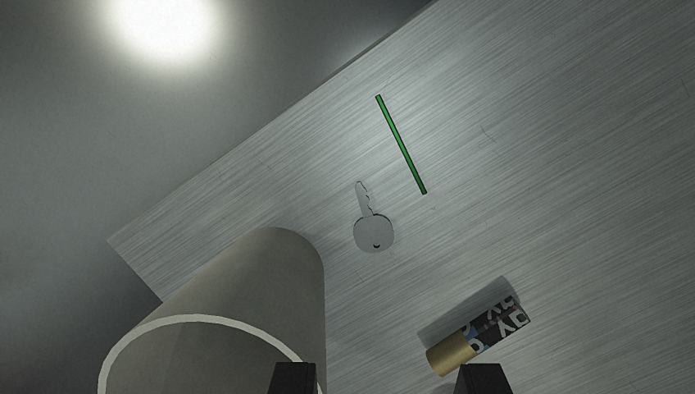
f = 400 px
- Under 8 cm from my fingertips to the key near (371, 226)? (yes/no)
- No.
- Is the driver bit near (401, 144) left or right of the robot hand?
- Right.
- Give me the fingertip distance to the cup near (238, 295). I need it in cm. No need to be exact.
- Approx. 7 cm.
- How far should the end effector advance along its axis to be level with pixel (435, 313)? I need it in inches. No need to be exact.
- Approx. 4 in.
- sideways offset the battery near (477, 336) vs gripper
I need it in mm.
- 66 mm to the right.
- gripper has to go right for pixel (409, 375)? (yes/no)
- Yes.
